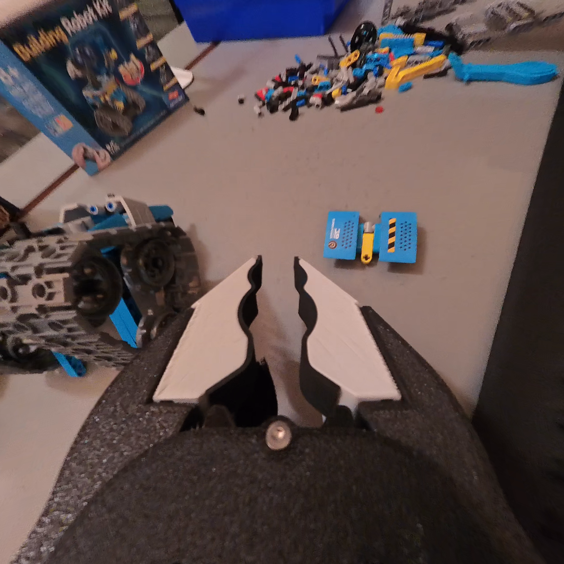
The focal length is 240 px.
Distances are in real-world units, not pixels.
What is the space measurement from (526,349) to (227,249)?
0.708 feet

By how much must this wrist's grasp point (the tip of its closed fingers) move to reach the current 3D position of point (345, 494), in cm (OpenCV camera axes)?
(1.2, 5.3, -10.9)

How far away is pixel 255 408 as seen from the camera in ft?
0.507

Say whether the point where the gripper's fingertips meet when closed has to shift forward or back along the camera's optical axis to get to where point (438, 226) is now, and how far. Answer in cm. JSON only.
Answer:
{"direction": "forward", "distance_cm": 3.6}

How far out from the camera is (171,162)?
30.1 cm

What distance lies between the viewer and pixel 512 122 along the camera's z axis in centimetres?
22.0

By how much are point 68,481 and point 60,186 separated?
420mm

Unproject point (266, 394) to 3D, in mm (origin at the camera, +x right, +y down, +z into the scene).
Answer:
(-11, 75, 158)

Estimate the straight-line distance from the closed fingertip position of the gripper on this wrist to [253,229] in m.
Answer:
0.084

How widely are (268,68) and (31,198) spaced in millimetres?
388

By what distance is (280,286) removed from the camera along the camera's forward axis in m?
0.193

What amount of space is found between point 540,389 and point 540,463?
33mm

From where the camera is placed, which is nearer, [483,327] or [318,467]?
[318,467]

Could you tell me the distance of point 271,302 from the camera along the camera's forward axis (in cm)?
18.8

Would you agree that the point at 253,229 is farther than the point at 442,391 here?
Yes

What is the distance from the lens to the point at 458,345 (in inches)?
5.88

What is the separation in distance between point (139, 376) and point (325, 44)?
1.632 ft

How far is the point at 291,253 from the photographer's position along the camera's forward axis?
20.5 centimetres

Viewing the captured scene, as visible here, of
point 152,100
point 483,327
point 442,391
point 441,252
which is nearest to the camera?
point 442,391

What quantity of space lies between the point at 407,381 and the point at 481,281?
0.471 feet

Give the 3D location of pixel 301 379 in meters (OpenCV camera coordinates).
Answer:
(0.007, 0.033, 0.081)

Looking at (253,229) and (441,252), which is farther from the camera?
(253,229)

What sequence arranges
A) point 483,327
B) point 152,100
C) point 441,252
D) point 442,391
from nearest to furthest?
point 442,391
point 483,327
point 441,252
point 152,100

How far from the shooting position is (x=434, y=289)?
0.550 ft

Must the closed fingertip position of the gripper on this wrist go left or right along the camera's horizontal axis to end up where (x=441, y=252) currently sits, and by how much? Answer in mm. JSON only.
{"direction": "right", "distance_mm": 120}

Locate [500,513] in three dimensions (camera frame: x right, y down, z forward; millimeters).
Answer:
(41, 43, 44)

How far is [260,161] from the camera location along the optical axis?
0.268m
